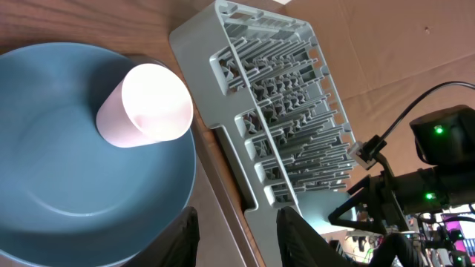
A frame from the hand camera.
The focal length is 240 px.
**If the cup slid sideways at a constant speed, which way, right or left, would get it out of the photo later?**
Right

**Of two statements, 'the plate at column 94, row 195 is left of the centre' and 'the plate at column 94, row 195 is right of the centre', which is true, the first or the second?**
The first

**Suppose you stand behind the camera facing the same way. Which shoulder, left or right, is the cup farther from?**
Right

